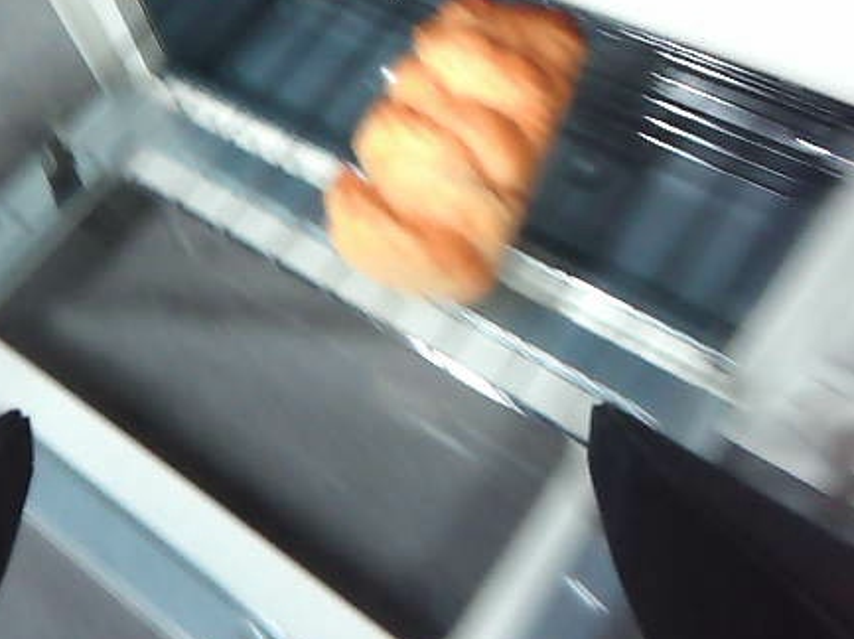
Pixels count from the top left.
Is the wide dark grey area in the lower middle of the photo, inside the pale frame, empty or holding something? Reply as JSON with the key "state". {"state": "empty"}
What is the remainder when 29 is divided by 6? The remainder is 5.
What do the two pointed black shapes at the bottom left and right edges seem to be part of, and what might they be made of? They look like the gripper's fingers, and they seem to be made of black plastic or rubber.
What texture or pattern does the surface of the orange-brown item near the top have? It has a row of rounded, bulging segments with grooves between them.
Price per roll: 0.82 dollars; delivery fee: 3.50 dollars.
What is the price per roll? The price per roll is 0.82 dollars.
If the end effector travels 8 cm straight along where it's pointed, does it stop short of the bread near [470, 139]? Yes
